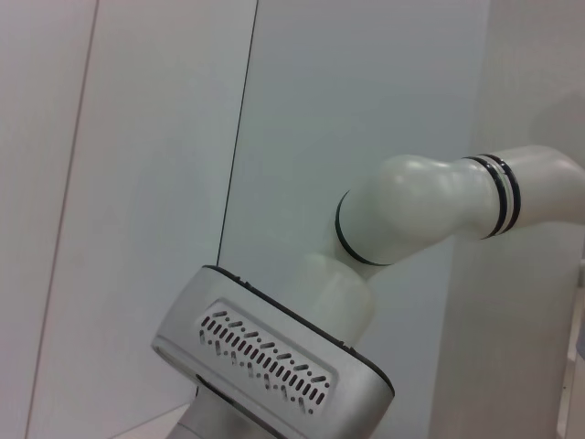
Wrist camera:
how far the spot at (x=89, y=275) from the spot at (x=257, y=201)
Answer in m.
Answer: around 0.355 meters
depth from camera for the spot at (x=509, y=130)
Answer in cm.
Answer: around 128.3 centimeters
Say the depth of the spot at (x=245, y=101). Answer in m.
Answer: around 0.936 meters
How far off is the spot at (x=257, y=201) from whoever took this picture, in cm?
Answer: around 92.8 centimeters
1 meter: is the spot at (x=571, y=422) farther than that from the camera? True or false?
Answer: true
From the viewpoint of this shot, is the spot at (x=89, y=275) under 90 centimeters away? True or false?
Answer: true
